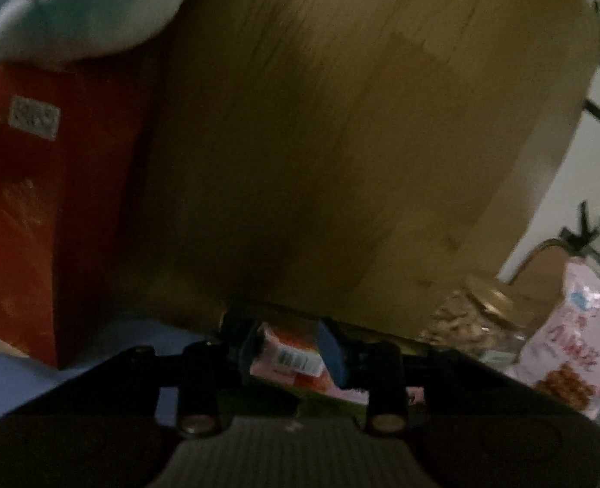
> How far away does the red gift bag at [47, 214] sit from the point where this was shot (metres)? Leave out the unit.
0.121
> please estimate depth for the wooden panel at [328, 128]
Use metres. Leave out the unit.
0.241
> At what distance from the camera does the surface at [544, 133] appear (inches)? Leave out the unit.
10.0
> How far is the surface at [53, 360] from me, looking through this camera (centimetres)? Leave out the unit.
16.1
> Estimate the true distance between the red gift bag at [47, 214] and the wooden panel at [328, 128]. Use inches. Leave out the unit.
8.0
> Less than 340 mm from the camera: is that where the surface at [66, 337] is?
yep
